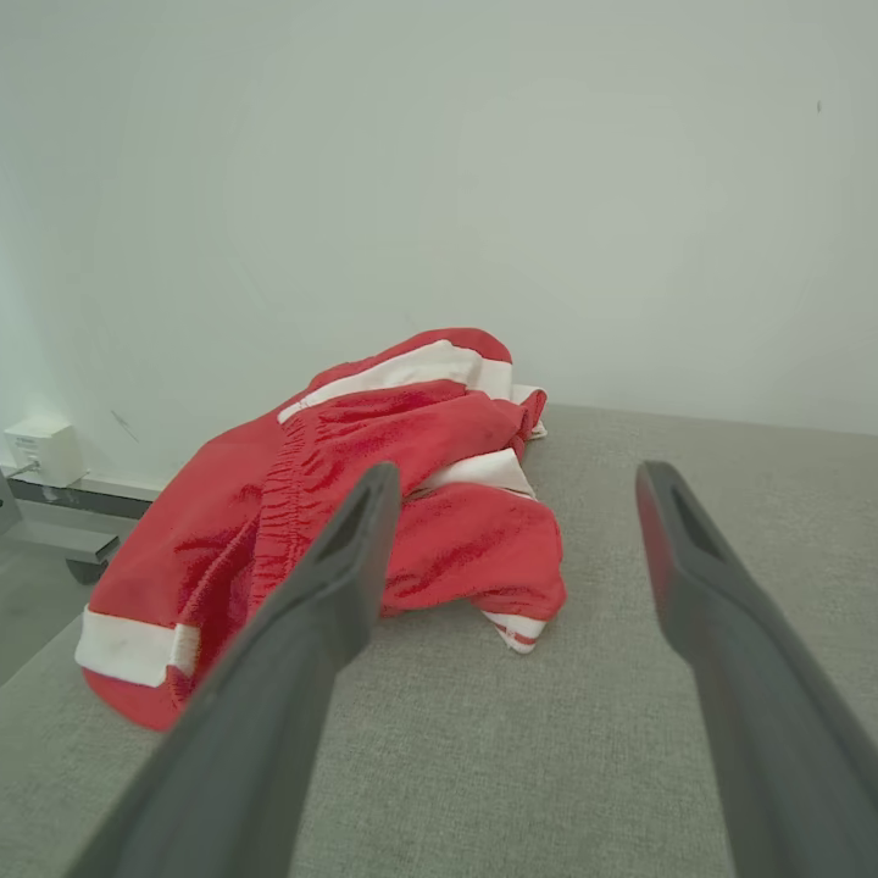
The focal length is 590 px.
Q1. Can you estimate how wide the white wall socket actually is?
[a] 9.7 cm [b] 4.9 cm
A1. [a] 9.7 cm

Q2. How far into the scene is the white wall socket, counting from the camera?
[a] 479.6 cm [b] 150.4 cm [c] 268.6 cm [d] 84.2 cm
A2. [d] 84.2 cm

